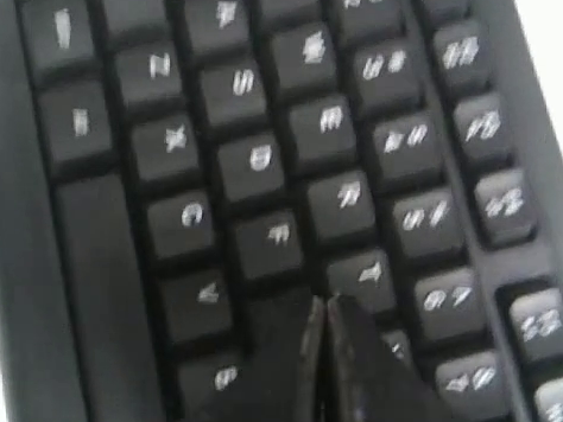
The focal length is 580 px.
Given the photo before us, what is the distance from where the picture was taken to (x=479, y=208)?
135 mm

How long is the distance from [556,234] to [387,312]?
4.4cm

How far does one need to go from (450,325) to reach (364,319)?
0.121 ft

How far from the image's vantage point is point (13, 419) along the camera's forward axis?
0.460ft

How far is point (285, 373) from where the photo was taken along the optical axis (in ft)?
0.273

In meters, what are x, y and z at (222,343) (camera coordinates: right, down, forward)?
(-0.013, 0.030, 0.134)

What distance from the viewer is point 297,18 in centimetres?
14.4

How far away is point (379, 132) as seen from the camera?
5.44 inches

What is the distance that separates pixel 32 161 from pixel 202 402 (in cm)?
7.0

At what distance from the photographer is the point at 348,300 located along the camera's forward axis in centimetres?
11.3

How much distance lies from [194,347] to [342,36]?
82mm

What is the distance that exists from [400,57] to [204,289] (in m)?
0.072

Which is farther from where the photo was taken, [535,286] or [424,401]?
[535,286]

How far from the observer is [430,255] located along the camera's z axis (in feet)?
0.440

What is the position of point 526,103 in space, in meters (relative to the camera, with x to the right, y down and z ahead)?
(0.060, -0.026, 0.140)

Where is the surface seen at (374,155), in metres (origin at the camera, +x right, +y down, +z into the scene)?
(0.022, -0.013, 0.138)

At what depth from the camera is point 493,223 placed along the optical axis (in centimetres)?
13.3

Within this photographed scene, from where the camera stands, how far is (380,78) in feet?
0.459

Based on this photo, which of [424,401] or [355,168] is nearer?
[424,401]

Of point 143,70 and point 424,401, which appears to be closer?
point 424,401

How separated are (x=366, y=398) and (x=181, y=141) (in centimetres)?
8.4
